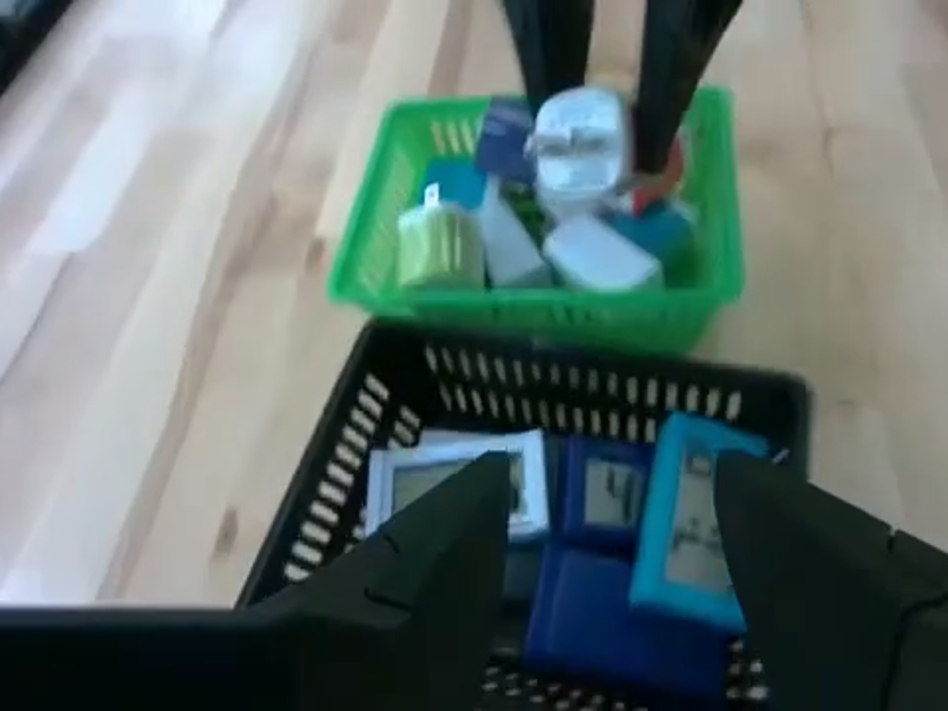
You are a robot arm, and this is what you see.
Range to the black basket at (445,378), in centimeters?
24.4 centimetres
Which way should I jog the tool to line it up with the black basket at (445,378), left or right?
left
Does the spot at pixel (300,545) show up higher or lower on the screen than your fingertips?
lower
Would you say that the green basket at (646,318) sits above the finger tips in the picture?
yes
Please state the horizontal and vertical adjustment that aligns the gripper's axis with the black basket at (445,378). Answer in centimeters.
left: 5.4 centimetres and down: 3.4 centimetres
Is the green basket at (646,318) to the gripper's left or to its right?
right
